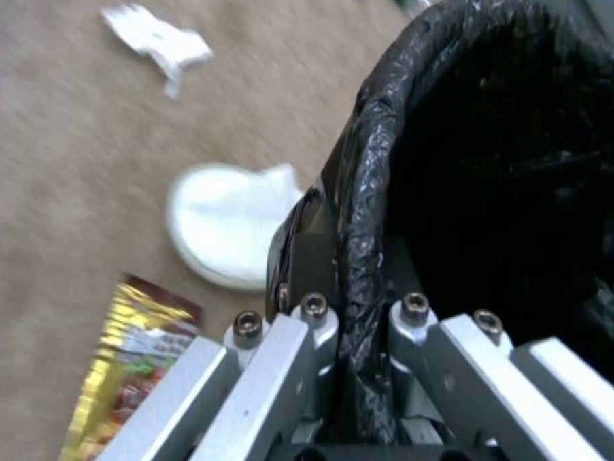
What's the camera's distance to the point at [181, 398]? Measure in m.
Somewhere near 0.069 m.
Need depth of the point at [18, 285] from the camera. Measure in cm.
It's 29.2 cm away.
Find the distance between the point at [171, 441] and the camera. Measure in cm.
Approximately 6.4 cm.
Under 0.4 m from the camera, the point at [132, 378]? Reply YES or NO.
YES
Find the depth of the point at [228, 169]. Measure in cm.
Around 37.9 cm.
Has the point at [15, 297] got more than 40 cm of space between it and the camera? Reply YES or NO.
NO
